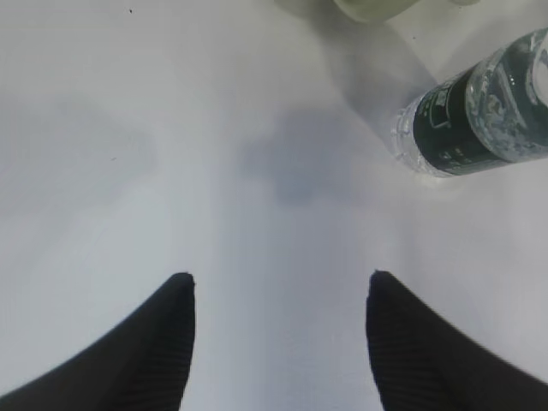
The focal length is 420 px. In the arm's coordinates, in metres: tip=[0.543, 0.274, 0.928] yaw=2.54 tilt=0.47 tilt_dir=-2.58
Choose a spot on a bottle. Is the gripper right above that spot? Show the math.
Bottle: at (479, 112)
Where the gripper would land: (234, 257)
Offset right in the image: about 0.105 m
Offset up in the image: about 0.073 m
Image right, in the arm's axes = (cos(yaw), sin(yaw)) = (cos(2.54), sin(2.54)) = (-0.824, 0.566)
Image up, in the arm's axes = (-sin(yaw), cos(yaw)) = (-0.566, -0.824)
Move = offset right * image right + offset up * image up = 0.105 * (-0.824, 0.566) + 0.073 * (-0.566, -0.824) = (-0.128, -0.001) m
Target = tip + move = (0.543, 0.274) + (-0.128, -0.001) = (0.415, 0.273) m
Length of the move = sqrt((-0.128)^2 + (-0.001)^2) = 0.128 m
Lined up (within 0.02 m)? 0.128 >= 0.02, so no
